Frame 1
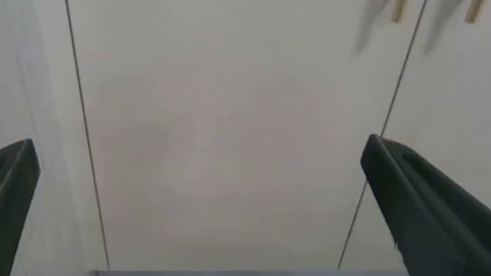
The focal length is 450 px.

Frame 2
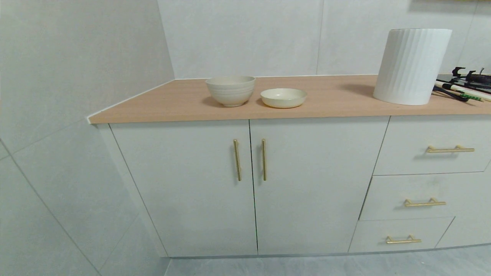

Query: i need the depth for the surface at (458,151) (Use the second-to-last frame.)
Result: 64.2 centimetres
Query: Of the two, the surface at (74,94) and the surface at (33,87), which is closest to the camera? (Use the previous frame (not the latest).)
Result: The surface at (33,87)
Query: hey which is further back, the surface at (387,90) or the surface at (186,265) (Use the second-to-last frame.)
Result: The surface at (186,265)
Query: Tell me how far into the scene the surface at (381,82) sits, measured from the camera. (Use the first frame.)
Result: 56.6 centimetres
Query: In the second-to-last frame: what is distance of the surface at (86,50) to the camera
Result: 48.4 centimetres
